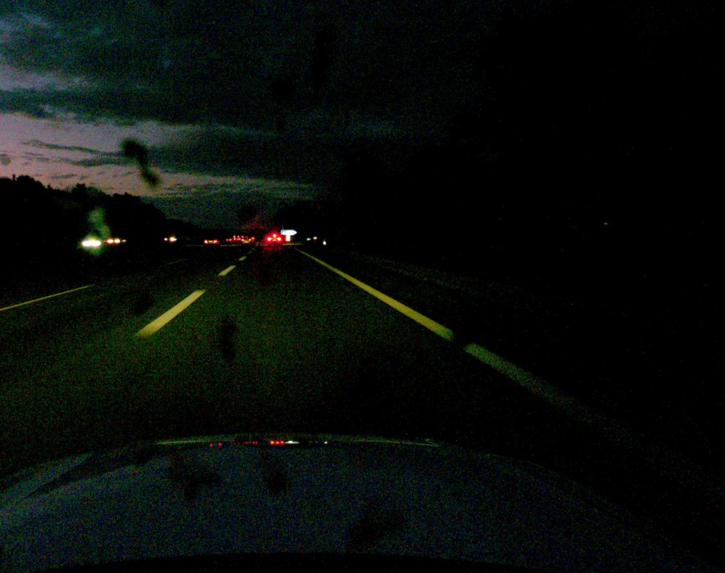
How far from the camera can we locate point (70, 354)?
6.47m

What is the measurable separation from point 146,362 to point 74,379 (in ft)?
3.09

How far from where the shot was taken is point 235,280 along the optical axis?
56.6 ft

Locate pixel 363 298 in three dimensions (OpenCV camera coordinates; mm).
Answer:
(-15, 265, 12380)

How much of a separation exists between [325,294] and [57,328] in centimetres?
656

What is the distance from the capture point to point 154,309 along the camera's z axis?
10515mm

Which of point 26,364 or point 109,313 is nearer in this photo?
point 26,364

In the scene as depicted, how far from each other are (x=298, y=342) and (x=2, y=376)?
3.70 metres

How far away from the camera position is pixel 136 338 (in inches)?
296

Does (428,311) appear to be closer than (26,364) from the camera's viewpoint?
No

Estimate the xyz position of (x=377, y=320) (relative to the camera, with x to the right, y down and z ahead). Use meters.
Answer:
(0.21, 0.57, 9.34)

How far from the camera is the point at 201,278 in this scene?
18427 mm

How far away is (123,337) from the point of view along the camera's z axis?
7.53m

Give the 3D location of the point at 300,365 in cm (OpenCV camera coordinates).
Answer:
(-73, 90, 615)

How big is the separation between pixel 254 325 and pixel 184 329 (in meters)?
1.15

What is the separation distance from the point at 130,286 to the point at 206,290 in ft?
9.79

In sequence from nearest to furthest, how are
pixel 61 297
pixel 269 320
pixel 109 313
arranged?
1. pixel 269 320
2. pixel 109 313
3. pixel 61 297

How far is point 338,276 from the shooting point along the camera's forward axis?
18720 millimetres

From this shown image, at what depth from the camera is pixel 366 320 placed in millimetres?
9313

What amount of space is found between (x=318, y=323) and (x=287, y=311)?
1494 mm

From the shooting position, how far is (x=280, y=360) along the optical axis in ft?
20.9

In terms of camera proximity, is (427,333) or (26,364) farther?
(427,333)

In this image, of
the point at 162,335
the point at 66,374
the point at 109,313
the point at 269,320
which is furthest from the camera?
the point at 109,313
